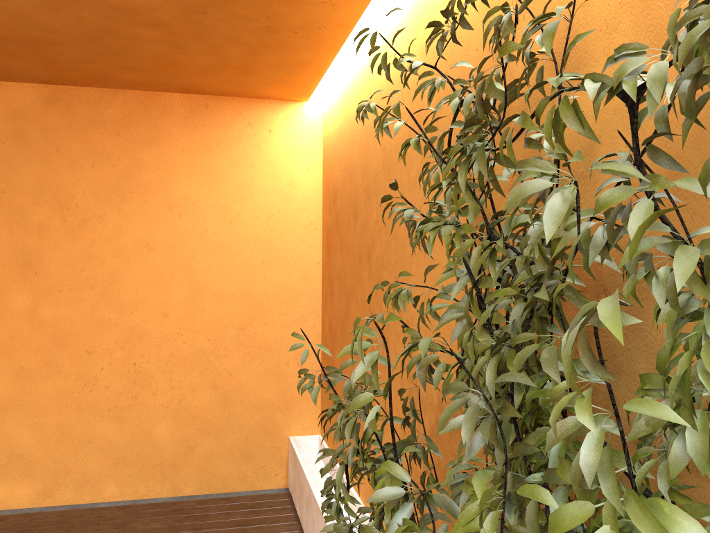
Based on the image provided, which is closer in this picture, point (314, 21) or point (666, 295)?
point (666, 295)

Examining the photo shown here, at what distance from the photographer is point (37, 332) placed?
436 cm

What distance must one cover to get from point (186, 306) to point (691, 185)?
4185mm

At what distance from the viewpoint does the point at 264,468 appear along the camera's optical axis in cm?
474

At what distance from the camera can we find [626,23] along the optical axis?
130 cm

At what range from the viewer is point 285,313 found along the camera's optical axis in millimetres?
4761

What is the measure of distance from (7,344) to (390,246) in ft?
9.83

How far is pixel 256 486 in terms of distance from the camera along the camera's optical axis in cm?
473

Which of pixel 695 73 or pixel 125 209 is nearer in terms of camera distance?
pixel 695 73

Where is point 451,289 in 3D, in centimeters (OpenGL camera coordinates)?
(27, -7, -175)

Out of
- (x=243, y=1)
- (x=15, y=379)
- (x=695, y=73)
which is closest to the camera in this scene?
(x=695, y=73)

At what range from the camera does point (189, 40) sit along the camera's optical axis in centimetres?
343

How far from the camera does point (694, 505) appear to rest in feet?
2.51

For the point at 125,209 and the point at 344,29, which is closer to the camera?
the point at 344,29

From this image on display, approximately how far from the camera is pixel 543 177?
871mm

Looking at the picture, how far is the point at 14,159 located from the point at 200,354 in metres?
1.90

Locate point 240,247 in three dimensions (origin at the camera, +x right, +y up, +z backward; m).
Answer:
(-0.87, 0.14, -4.67)

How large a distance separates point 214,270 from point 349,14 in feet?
7.49

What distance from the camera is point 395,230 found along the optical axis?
291cm

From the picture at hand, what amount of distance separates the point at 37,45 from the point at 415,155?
95.0 inches

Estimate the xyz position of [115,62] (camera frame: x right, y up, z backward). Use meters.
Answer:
(-1.49, 1.27, -3.83)

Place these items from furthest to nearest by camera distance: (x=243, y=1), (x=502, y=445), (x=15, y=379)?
(x=15, y=379) → (x=243, y=1) → (x=502, y=445)

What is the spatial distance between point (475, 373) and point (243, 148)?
390cm
